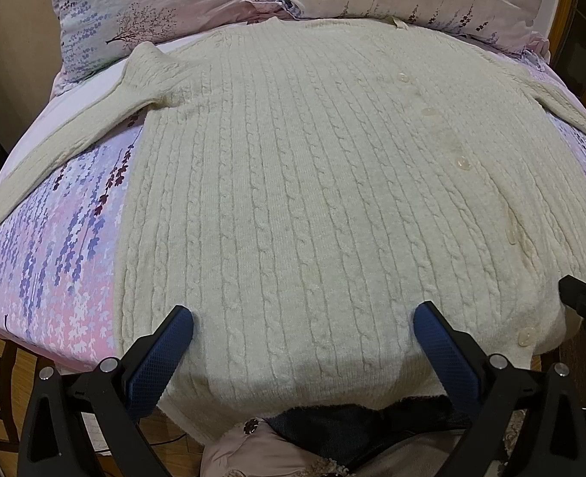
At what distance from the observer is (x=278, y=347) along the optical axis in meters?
0.10

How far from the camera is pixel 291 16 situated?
31.4 centimetres

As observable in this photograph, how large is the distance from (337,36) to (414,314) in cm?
32.4

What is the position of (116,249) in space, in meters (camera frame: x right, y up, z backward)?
(-0.103, -0.007, -0.129)

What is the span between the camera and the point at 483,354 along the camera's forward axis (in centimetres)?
6.4

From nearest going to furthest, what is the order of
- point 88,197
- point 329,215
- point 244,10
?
1. point 329,215
2. point 88,197
3. point 244,10

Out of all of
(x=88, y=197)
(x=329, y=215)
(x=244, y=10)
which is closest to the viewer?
(x=329, y=215)

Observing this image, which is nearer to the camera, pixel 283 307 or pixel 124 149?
pixel 283 307

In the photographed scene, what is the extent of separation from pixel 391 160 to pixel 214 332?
5.40 inches

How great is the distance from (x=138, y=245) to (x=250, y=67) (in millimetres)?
194

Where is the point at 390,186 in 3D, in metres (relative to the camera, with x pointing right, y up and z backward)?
(0.055, 0.029, -0.139)

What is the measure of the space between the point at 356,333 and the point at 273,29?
1.226ft

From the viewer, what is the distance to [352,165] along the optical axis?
148mm

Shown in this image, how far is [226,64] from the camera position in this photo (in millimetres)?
224

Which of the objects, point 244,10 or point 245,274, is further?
point 244,10

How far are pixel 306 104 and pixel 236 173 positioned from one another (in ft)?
0.27

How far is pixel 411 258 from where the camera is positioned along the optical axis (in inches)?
4.67

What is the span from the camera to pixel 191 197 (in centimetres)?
14.3

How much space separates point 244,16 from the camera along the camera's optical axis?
1.038 feet

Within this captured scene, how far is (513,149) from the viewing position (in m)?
0.16

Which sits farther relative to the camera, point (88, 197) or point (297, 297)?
point (88, 197)

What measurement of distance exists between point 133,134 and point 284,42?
20.0cm

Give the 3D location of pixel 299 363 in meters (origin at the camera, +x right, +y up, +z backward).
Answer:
(0.002, -0.052, -0.101)
